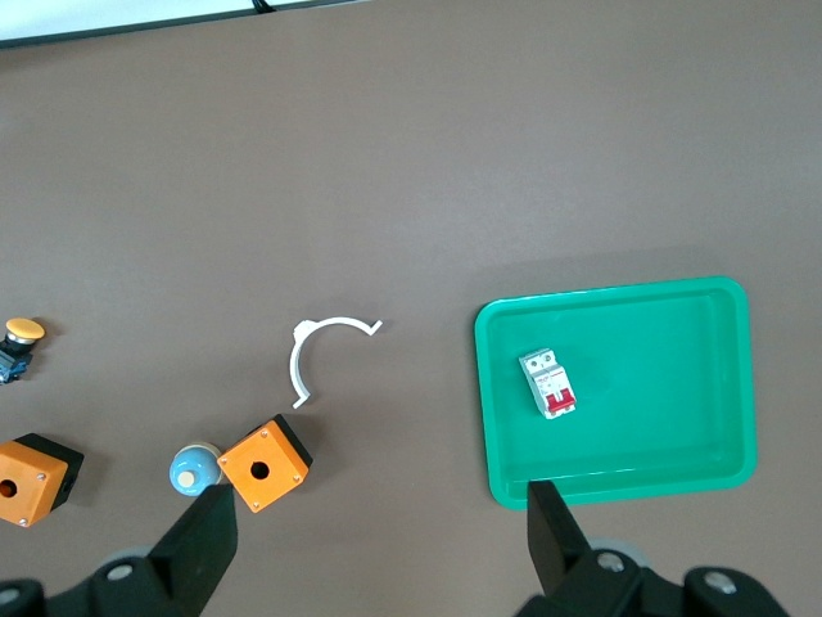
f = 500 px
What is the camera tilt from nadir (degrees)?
4°
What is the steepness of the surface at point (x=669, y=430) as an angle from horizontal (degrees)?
0°
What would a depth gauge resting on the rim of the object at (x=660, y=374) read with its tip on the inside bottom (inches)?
0.9 inches
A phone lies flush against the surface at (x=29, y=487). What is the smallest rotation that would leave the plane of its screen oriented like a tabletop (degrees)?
3°
